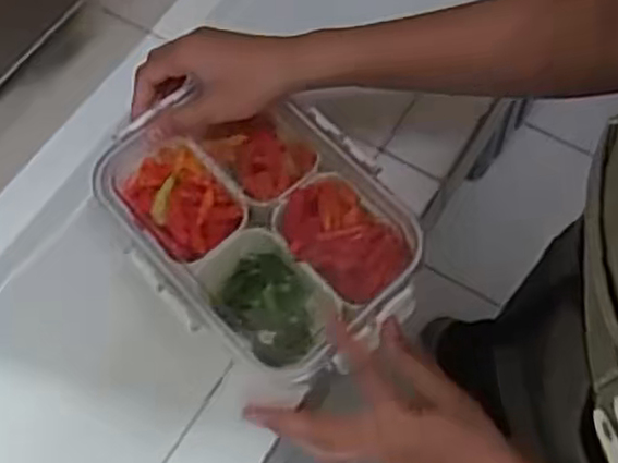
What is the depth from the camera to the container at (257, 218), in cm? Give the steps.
Edge pixels: (154, 104), (363, 335)
True size parallel to the image plane ~ 22.8 cm
Size in pixels = sqrt((363 - 154)**2 + (335 - 104)**2) = 312 px
Focal length ~ 770 px
Depth = focal length * true size / size in pixels = 770 * 22.8 / 312 = 56.3 cm
